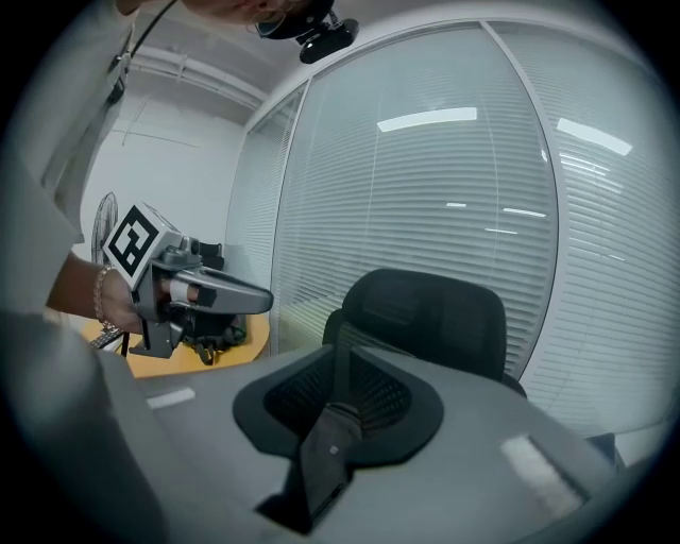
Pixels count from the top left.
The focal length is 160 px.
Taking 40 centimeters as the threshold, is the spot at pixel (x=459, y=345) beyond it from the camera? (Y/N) N
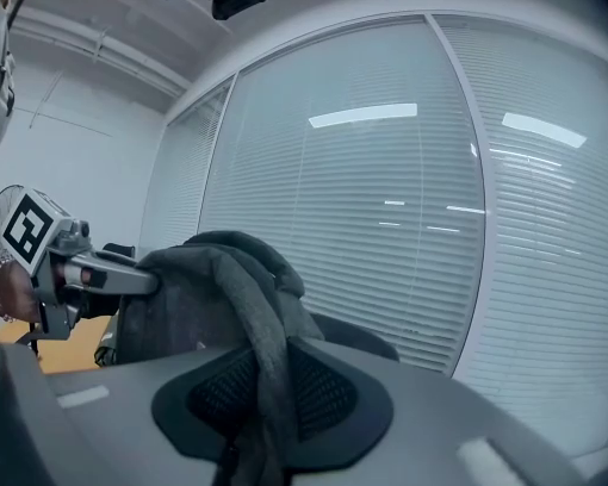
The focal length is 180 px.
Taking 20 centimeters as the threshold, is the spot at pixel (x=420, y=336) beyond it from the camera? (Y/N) Y
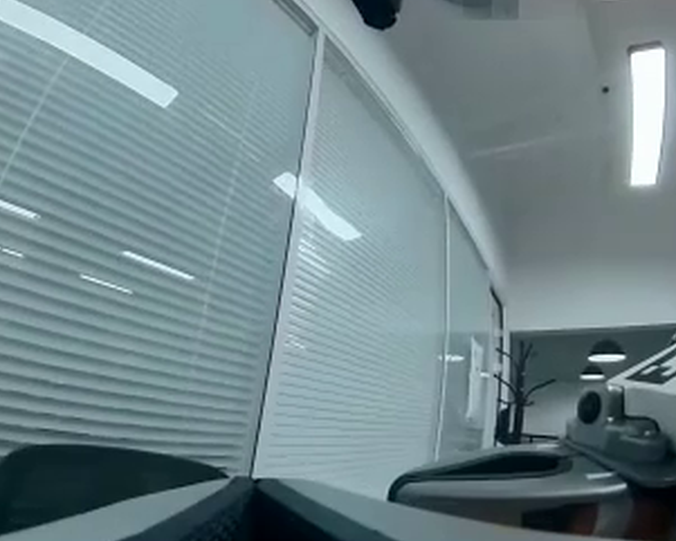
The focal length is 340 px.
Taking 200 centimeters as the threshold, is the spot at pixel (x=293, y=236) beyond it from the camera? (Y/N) N
